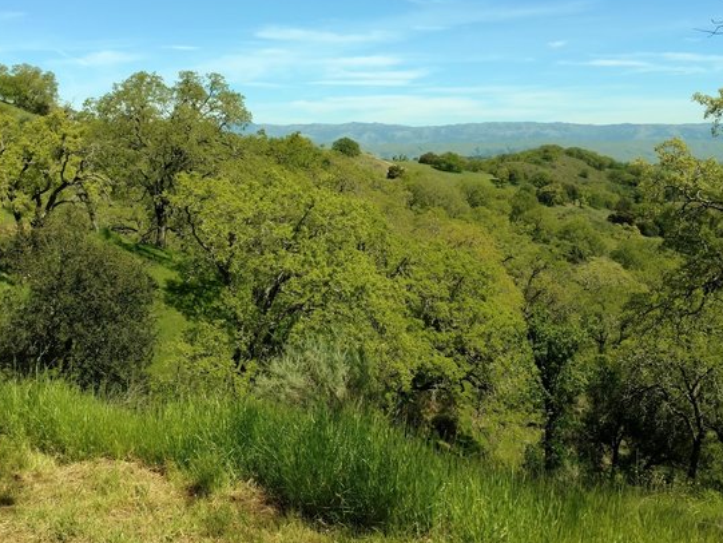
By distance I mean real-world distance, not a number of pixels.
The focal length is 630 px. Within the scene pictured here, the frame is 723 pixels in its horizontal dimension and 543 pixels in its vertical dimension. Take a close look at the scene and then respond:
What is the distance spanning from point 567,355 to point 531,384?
266 inches

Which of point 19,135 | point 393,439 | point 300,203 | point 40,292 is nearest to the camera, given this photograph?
point 393,439

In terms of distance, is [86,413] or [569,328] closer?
[86,413]

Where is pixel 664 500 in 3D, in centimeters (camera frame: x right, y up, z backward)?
(250, -189, -520)

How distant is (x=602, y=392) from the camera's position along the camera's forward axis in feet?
128

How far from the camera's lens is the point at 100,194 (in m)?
44.1

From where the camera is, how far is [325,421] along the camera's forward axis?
5.14 meters

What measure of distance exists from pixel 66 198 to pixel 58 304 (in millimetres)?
19099

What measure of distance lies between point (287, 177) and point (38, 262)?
748 inches

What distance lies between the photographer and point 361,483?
4.51 m

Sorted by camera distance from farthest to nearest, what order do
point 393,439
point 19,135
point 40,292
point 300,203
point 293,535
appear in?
point 19,135
point 300,203
point 40,292
point 393,439
point 293,535

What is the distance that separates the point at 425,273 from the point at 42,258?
20.1 m

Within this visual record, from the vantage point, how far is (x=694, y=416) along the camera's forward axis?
30.2m

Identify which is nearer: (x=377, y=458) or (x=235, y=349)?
(x=377, y=458)

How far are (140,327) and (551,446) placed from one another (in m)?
24.0

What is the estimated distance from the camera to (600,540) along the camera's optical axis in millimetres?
3788

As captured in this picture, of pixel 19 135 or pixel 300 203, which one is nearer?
pixel 300 203

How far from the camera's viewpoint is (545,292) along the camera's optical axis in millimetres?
56815

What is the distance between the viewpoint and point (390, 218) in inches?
2275

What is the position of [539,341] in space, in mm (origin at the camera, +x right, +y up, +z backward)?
(11659, -4602, -41429)

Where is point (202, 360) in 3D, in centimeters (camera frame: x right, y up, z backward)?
(-647, -361, -2576)

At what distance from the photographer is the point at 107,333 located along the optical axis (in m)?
26.8

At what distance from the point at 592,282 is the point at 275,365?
191 ft
